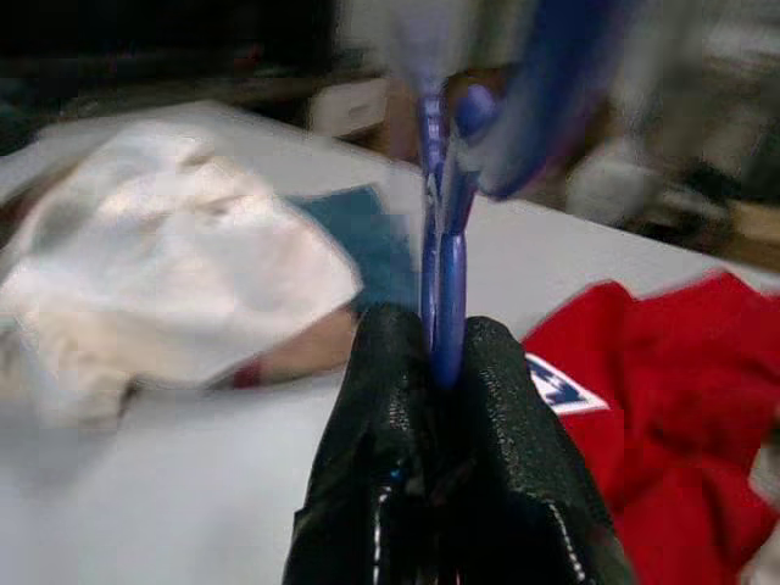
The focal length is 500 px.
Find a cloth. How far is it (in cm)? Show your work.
Pixel: (161, 265)
Endpoints: (21, 339), (273, 195)
Apparent span = sqrt((273 - 21)**2 + (339 - 195)**2) = 290 px
Physical span ~ 19.8 cm
Depth = focal length * physical span / apparent span = 500 * 19.8 / 290 = 34.1 cm
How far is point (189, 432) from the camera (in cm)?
30.6
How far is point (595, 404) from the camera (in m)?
0.322
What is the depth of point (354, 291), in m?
0.377
